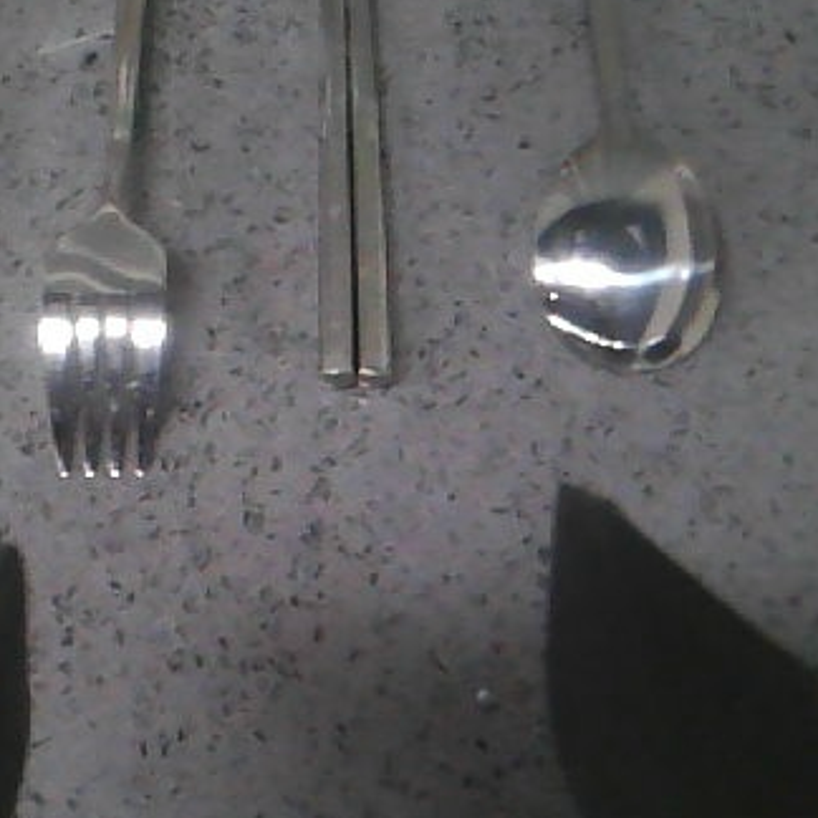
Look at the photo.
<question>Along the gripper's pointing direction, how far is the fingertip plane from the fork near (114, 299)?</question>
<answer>13.1 centimeters forward.</answer>
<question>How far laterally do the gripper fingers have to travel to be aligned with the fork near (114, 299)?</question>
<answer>Maybe 3.5 centimeters to the left.</answer>
